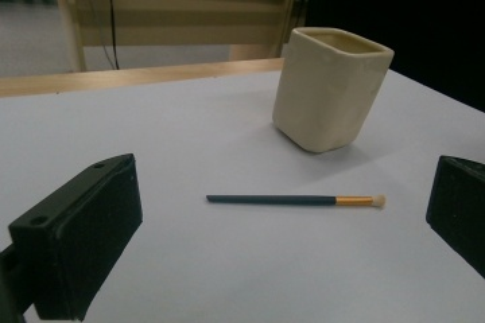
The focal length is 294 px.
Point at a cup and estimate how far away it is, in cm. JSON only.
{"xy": [328, 88], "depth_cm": 26.4}
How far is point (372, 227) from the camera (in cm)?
24.3
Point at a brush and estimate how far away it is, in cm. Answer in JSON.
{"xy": [291, 201], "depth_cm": 24.7}
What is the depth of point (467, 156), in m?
0.370
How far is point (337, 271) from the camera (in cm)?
20.5
